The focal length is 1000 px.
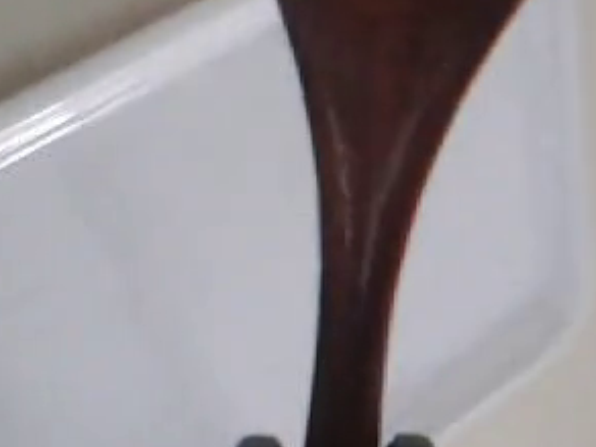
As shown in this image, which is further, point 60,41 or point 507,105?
point 507,105

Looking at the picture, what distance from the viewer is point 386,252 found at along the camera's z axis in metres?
0.103

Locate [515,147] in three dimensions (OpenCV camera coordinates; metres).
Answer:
(0.077, -0.027, 0.352)

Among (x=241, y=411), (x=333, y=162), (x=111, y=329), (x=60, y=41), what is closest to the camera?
(x=333, y=162)

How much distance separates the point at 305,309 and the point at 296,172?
0.050m

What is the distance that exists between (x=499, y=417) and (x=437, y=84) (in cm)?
33.7

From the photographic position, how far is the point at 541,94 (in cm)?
34.7

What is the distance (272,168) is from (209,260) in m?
0.033

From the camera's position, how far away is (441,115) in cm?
10.3

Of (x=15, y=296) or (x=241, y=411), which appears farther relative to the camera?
(x=241, y=411)

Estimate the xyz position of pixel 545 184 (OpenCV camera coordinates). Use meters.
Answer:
(0.092, -0.014, 0.368)

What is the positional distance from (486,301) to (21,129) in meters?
0.198

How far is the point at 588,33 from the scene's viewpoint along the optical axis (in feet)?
1.152

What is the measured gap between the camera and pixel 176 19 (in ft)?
0.847

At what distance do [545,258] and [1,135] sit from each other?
0.223 metres

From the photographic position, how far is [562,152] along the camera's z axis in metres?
0.364

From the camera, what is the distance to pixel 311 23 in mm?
102

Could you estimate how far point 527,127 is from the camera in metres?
0.351

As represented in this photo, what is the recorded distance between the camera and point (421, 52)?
3.96 inches

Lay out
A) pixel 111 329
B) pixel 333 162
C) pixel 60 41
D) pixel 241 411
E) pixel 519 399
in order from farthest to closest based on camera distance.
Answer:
pixel 519 399 → pixel 241 411 → pixel 111 329 → pixel 60 41 → pixel 333 162

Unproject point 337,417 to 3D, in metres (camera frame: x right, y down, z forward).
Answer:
(0.004, 0.020, 0.102)

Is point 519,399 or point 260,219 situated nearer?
point 260,219

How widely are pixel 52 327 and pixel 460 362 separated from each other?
170 mm
